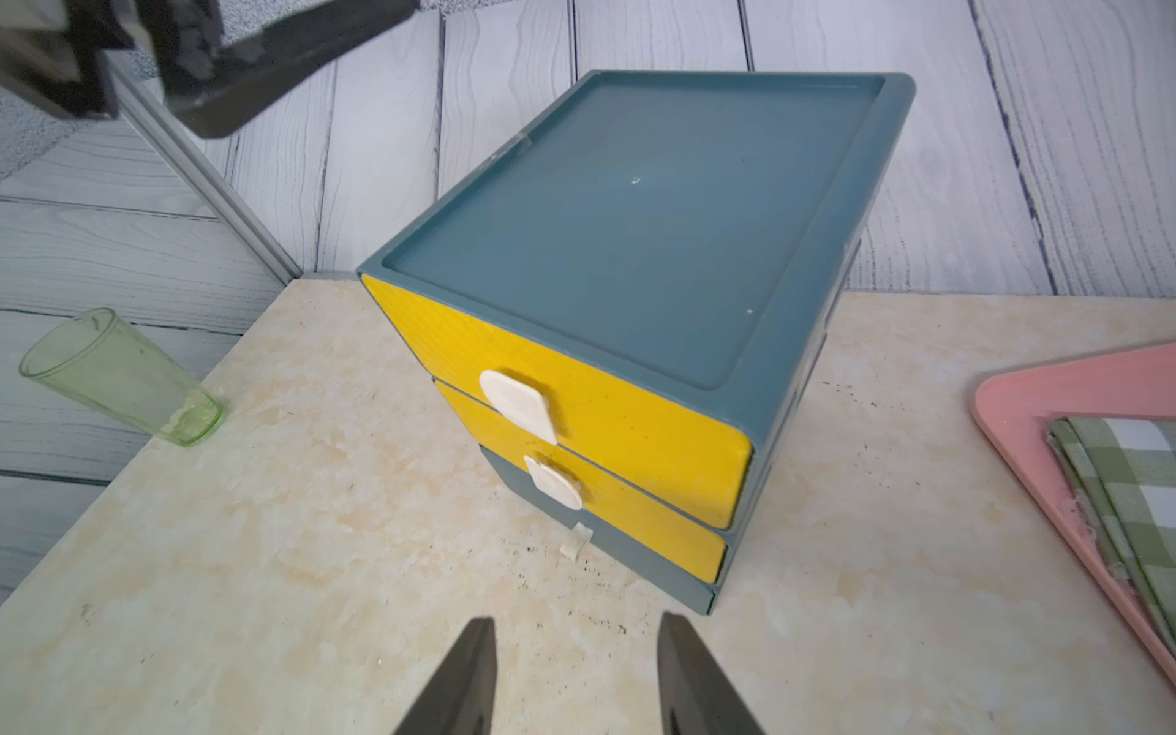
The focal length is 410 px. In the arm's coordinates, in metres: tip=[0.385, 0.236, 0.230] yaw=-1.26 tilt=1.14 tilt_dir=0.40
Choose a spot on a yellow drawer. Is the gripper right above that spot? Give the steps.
Yellow drawer: at (663, 529)
Going straight down, the gripper lands at: (651, 698)
Offset right in the image ≈ 0.020 m
Offset up in the image ≈ 0.053 m
Image right, in the arm's axes = (cos(yaw), sin(yaw)) = (cos(-1.26), sin(-1.26)) = (0.306, -0.952)
Image up, in the arm's axes = (-sin(yaw), cos(yaw)) = (0.952, 0.306)
Move = offset right * image right + offset up * image up = 0.020 * (0.306, -0.952) + 0.053 * (0.952, 0.306) = (0.057, -0.003) m
Goal = tip + move = (0.385, 0.236) + (0.057, -0.003) = (0.442, 0.233) m
Length of the move = sqrt(0.057^2 + (-0.003)^2) = 0.057 m
Lined up (within 0.02 m)? 0.057 >= 0.02, so no
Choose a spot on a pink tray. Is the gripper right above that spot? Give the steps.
Pink tray: at (1051, 384)
Going straight down, the gripper lands at: (651, 698)
Offset right in the image ≈ 0.333 m
Offset up in the image ≈ 0.187 m
Image right, in the arm's axes = (cos(yaw), sin(yaw)) = (cos(-1.26), sin(-1.26)) = (0.306, -0.952)
Image up, in the arm's axes = (-sin(yaw), cos(yaw)) = (0.952, 0.306)
Move = offset right * image right + offset up * image up = 0.333 * (0.306, -0.952) + 0.187 * (0.952, 0.306) = (0.280, -0.260) m
Goal = tip + move = (0.385, 0.236) + (0.280, -0.260) = (0.665, -0.024) m
Length of the move = sqrt(0.280^2 + (-0.260)^2) = 0.382 m
Lined up (within 0.02 m)? 0.382 >= 0.02, so no
